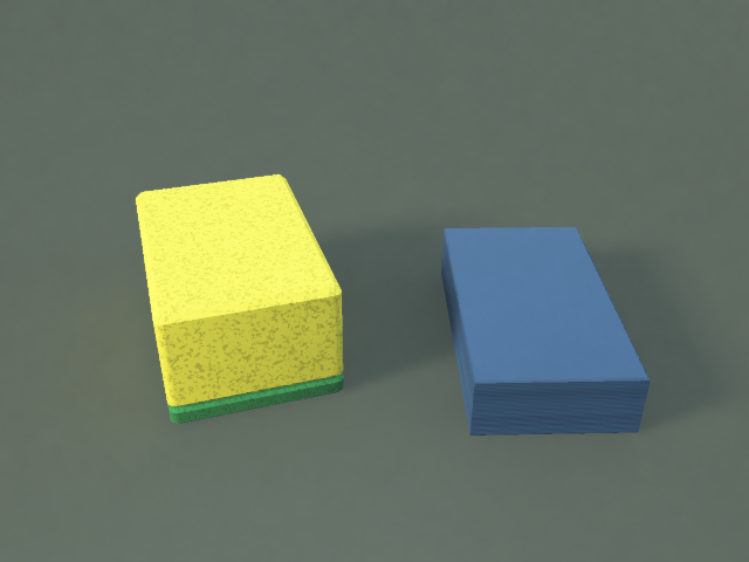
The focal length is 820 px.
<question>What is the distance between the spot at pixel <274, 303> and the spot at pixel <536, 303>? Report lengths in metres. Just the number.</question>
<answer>0.089</answer>
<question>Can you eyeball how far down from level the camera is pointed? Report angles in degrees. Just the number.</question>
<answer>33</answer>
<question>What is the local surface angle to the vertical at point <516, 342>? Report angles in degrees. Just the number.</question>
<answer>90</answer>
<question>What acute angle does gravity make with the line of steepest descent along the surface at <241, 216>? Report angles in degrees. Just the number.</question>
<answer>90</answer>
